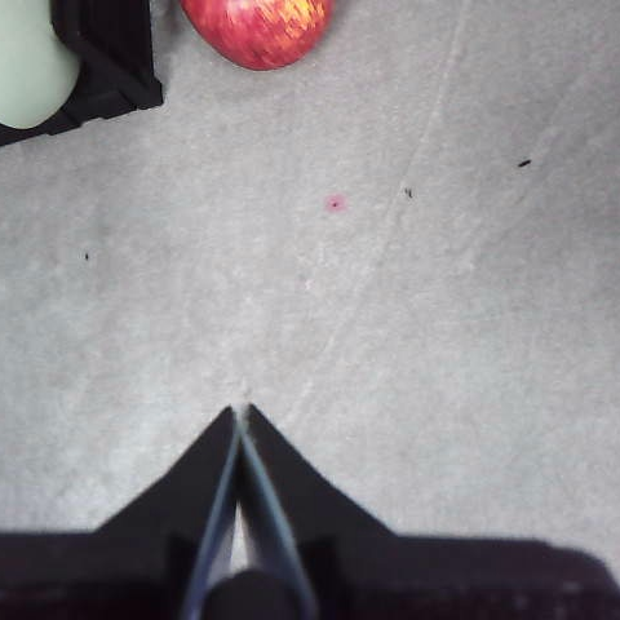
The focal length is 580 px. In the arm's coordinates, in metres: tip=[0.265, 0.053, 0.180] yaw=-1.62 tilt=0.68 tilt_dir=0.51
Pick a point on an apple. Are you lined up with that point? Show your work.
Apple: at (260, 26)
Spot straight below the gripper: (374, 423)
Error right in the picture ≈ -0.037 m
Error up in the picture ≈ 0.183 m
Picture right, in the arm's axes = (cos(yaw), sin(yaw)) = (cos(-1.62), sin(-1.62)) = (-0.049, -0.999)
Picture up, in the arm's axes = (-sin(yaw), cos(yaw)) = (0.999, -0.049)
Move = error right * picture right + error up * picture up = -0.037 * (-0.049, -0.999) + 0.183 * (0.999, -0.049) = (0.185, 0.028) m
New position = tip + move = (0.265, 0.053) + (0.185, 0.028) = (0.450, 0.081) m
Distance to move = sqrt(0.185^2 + 0.028^2) = 0.187 m
Lined up (within 0.02 m)? 0.187 >= 0.02, so no
